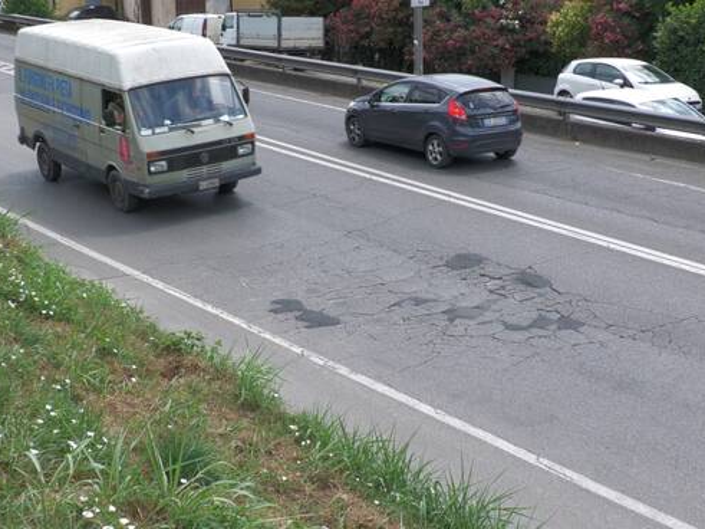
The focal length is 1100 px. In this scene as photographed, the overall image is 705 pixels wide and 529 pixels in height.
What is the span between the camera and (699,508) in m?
7.31

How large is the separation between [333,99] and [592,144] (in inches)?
326

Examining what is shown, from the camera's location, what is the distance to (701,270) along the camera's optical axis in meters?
12.6

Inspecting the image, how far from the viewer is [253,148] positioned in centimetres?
1607

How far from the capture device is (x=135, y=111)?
49.7ft

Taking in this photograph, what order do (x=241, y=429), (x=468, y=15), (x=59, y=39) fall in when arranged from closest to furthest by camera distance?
1. (x=241, y=429)
2. (x=59, y=39)
3. (x=468, y=15)

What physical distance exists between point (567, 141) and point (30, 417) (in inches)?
652

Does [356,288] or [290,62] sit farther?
[290,62]

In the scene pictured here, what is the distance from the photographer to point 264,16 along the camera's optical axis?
1524 inches

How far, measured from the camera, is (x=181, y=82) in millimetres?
15553

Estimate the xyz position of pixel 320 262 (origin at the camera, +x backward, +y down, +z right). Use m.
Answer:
(-13.37, -0.03, -0.38)

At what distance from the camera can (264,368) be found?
9.48 metres

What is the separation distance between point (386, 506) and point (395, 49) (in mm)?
35114

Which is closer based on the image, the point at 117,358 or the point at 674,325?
the point at 117,358

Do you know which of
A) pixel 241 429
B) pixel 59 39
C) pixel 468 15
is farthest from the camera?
pixel 468 15

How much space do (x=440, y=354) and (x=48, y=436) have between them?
4.94 meters

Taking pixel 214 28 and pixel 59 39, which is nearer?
pixel 59 39

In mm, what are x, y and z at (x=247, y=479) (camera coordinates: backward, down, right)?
(-6062, 1180, -576)

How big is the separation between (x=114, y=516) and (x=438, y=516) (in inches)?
71.0

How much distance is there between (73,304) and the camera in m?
9.43

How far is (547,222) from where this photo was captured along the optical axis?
1487 centimetres

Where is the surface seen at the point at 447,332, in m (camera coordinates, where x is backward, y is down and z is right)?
(-10.81, 0.67, 0.93)

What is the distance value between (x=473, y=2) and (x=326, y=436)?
30519 millimetres
